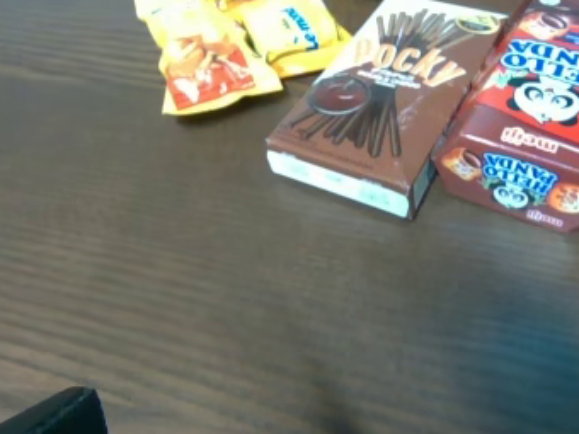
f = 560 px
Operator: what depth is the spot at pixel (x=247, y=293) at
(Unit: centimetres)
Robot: It's about 24.8 centimetres away.
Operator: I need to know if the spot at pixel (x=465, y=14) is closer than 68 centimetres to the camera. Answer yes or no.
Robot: yes
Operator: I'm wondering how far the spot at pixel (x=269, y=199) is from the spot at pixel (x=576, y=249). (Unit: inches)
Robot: ~5.8 inches
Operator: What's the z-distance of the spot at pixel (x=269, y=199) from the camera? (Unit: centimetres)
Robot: The camera is 28.0 centimetres from the spot at pixel (x=269, y=199).
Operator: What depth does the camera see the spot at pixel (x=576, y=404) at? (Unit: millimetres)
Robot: Somewhere near 197 millimetres.
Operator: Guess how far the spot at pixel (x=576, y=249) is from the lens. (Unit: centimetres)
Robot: The depth is 23.7 centimetres.
